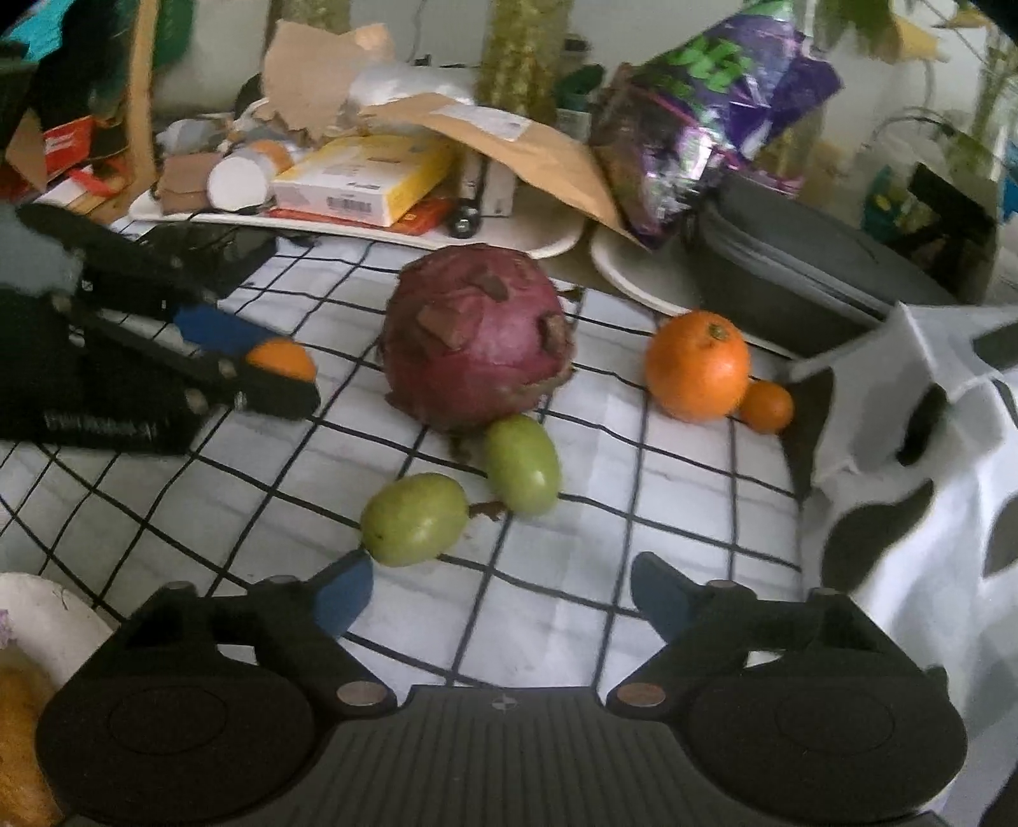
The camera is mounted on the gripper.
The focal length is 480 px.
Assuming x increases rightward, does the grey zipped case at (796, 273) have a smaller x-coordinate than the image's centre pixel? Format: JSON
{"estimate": "no"}
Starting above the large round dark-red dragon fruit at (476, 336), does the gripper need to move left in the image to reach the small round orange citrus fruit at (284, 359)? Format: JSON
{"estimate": "yes"}
